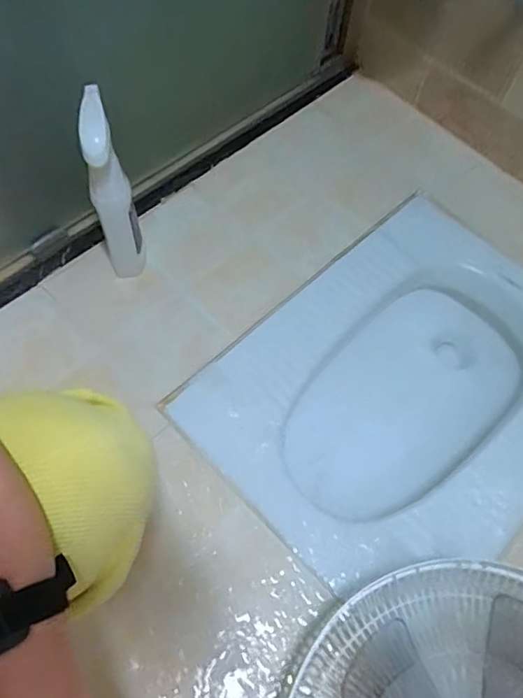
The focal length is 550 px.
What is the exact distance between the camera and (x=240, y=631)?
626 mm

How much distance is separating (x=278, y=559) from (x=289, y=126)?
75.9cm

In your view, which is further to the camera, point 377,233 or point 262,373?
point 377,233

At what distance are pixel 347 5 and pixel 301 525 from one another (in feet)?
3.075

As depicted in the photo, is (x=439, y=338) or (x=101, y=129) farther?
(x=439, y=338)

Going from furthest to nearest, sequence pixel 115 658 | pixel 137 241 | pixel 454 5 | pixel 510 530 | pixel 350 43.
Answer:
pixel 350 43, pixel 454 5, pixel 137 241, pixel 510 530, pixel 115 658

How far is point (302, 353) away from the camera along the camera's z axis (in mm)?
822

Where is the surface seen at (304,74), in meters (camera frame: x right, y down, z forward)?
(0.083, -0.529, 1.063)

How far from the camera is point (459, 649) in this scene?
0.604m

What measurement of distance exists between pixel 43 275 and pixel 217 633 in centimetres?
55.9

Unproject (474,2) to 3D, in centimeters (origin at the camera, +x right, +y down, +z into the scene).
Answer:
(33.7, -54.8, 87.1)

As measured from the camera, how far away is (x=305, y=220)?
0.914 meters

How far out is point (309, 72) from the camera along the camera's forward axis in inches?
42.09

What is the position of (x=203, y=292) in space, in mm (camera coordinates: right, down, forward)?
(-88, -86, 843)

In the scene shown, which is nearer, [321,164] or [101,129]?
[101,129]

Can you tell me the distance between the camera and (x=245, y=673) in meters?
0.610

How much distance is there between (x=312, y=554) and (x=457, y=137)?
0.829 meters

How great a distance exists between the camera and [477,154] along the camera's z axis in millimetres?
1038

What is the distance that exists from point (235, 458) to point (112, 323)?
10.62 inches

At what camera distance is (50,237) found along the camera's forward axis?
2.746 ft

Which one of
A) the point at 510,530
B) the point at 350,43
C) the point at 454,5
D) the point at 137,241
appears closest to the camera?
the point at 510,530

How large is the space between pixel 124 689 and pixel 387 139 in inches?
37.10

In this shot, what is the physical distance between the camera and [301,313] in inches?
33.27
